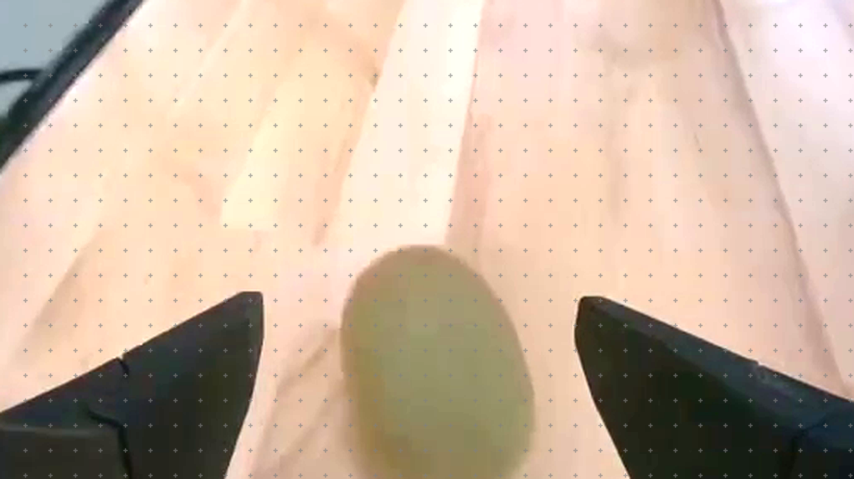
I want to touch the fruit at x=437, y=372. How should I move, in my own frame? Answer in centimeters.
right: 0.4 cm, down: 2.6 cm, forward: 1.6 cm
